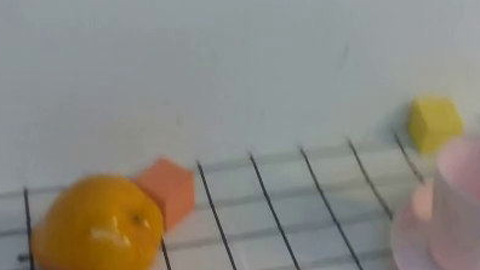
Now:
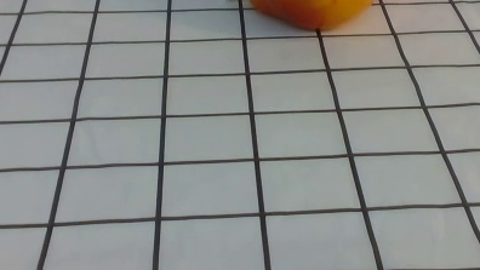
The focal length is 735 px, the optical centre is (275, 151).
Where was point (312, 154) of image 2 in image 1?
out of view
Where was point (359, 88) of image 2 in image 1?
out of view
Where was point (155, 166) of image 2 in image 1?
out of view
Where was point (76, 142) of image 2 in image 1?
out of view
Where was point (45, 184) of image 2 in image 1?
out of view
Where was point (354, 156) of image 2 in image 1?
out of view
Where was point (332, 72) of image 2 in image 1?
out of view
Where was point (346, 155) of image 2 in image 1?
out of view
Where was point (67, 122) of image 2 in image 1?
out of view
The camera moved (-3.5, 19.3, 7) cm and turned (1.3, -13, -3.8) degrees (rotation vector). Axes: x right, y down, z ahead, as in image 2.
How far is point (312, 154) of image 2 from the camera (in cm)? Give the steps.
Same point in image 1: out of view, so can't triangulate
Depth ≈ 39.1 cm
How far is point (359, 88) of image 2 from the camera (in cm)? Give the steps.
Same point in image 1: out of view, so can't triangulate
Depth ≈ 43.8 cm
